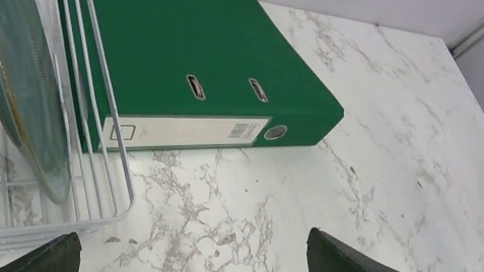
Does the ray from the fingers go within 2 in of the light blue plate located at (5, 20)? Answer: No
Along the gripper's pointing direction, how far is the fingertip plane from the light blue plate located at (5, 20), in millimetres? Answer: 151 mm
